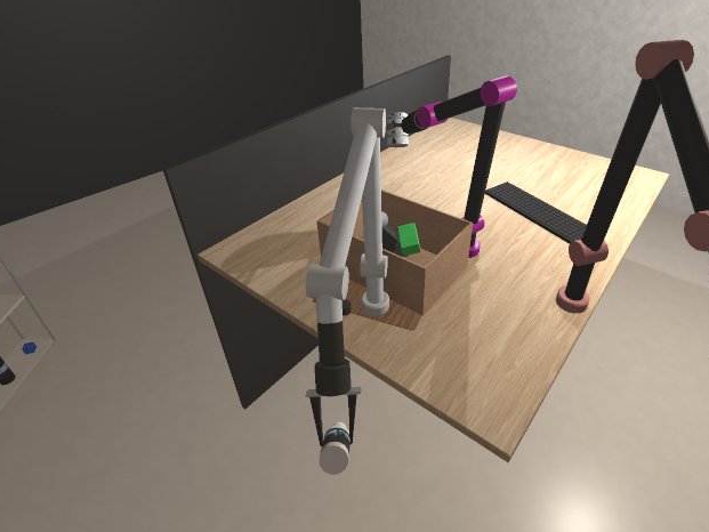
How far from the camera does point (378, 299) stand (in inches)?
48.86

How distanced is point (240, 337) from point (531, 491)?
49.83 inches

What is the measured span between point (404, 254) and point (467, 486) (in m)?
1.012

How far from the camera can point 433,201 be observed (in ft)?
5.624

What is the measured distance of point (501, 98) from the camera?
1074 mm

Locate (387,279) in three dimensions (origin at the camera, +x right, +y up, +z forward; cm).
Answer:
(9.4, -3.5, 126.4)

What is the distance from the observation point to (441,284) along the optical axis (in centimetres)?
127.3

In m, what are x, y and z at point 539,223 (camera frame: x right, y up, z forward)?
(0.657, 0.153, 1.546)

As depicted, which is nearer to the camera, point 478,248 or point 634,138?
point 634,138

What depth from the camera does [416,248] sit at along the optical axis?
130.4 cm

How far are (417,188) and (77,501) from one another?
1749 millimetres

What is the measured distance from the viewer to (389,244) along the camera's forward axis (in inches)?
52.85

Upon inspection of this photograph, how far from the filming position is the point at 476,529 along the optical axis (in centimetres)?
162.8

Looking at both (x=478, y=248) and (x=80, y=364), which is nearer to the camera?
(x=478, y=248)

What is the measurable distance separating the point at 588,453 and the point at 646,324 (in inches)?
35.13

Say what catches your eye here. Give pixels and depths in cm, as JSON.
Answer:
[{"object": "can", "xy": [397, 131], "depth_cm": 149.1}, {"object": "keyboard", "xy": [538, 211], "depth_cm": 159.4}, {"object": "block", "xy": [409, 239], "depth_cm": 131.7}]

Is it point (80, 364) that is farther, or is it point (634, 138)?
point (80, 364)

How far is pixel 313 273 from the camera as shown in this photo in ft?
2.623
